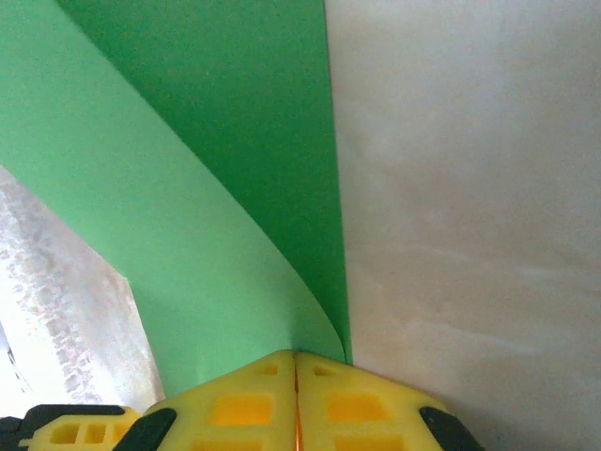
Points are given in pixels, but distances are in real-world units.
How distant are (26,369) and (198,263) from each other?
1.863 ft

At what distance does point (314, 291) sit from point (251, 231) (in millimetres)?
18

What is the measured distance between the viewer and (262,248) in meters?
0.08

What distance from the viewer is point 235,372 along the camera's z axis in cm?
7.7

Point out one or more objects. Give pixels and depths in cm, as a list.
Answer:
- sheet (216,188): 7.2 cm

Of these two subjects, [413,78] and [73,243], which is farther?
[73,243]

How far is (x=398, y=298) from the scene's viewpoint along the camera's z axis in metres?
0.07

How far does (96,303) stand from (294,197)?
0.17 metres

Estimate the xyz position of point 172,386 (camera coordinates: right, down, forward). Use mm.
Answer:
(-53, 65, 153)

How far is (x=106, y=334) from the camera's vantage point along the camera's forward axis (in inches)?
7.59

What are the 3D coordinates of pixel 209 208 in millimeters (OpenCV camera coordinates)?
(-19, -5, 78)

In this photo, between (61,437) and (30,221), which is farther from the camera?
(30,221)

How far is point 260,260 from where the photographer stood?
79 millimetres

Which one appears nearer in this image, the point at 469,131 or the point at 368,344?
the point at 469,131

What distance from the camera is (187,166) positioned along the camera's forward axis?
0.07 m

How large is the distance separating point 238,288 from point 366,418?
0.04 metres

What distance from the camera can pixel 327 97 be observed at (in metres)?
0.06

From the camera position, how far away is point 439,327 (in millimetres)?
62
